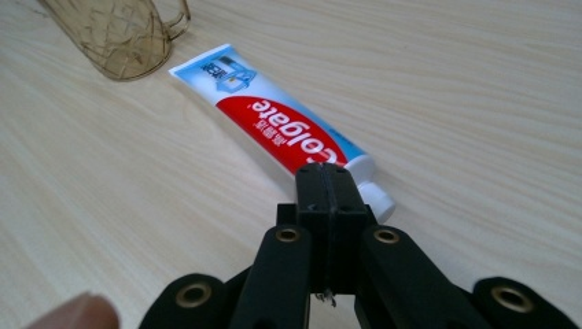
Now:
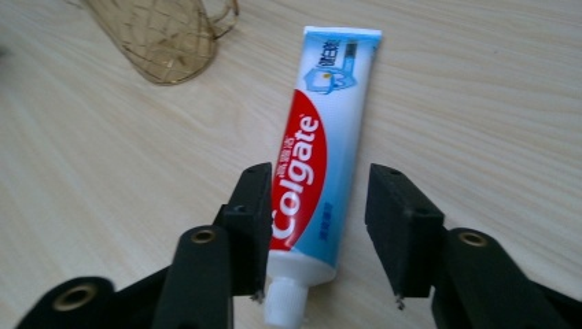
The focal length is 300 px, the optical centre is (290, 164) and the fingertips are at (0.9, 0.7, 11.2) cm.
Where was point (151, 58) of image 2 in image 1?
[108, 55]
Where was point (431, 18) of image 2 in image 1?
[356, 21]
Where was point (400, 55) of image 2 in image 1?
[328, 51]
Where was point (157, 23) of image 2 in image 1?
[114, 26]
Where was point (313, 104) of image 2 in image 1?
[248, 96]
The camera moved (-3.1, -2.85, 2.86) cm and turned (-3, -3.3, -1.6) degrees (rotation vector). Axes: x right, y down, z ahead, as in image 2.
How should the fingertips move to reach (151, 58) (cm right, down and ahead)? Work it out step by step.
Same point in image 1: (108, 55)
Lens distortion: small
Without the rotation = (108, 55) rotated by (3, 3.3, 1.6) degrees = (131, 36)
Disparity in y = 36 - 58 = -22 px
Pixels from centre = 36 - 164 = -128 px
Depth = (focal length · move down - pixels from centre · move ahead) / disparity = (300 · (-2.85) - (-128) · 2.86) / (-22) = (-855 - (-366.08)) / (-22) = -488.92 / (-22) = 22.2 cm
Right of the camera = (x - centre x) · depth / focal length = (151 - 290) · 22.2 / 300 = -10.3 cm
Down from the camera = (y - centre y) · depth / focal length = (58 - 164) · 22.2 / 300 = -7.8 cm
From the fingertips = (right, down, depth) - fingertips = (-10.3, -7.8, 22.2) - (0.9, 0.7, 11.2) = (-11.2, -8.5, 11.0) cm
Between the fingers? no
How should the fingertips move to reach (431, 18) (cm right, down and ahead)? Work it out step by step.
Same point in image 1: (356, 21)
Lens distortion: small
Without the rotation = (356, 21) rotated by (3, 3.3, 1.6) degrees = (381, 1)
Disparity in x = 381 - 431 = -50 px
Pixels from centre = 381 - 290 = 91 px
Depth = (focal length · move right - pixels from centre · move ahead) / disparity = (300 · (-3.1) - 91 · 2.86) / (-50) = (-930 - 260.26) / (-50) = -1190.26 / (-50) = 23.8 cm
Right of the camera ≈ 11.3 cm
Down from the camera ≈ -11.7 cm
From the fingertips = (right, down, depth) - fingertips = (11.3, -11.7, 23.8) - (0.9, 0.7, 11.2) = (10.4, -12.4, 12.6) cm
Between the fingers? no
